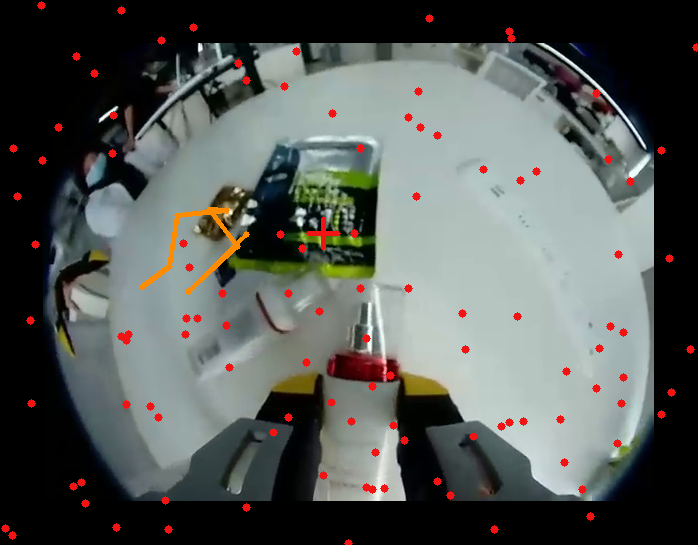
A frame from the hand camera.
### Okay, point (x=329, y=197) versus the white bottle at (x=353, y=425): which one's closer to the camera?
white bottle at (x=353, y=425)

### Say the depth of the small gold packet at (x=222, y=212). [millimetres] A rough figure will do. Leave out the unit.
159

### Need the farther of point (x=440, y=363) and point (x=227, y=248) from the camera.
point (x=227, y=248)

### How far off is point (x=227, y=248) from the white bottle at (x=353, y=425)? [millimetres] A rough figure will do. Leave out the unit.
164

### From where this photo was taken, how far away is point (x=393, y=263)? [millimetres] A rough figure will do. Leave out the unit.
141

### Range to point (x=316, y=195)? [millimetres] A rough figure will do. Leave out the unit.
154

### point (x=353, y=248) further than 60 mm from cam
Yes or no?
yes

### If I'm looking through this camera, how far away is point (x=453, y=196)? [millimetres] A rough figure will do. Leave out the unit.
157

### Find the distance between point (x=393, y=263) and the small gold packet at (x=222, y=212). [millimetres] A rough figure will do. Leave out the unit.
173

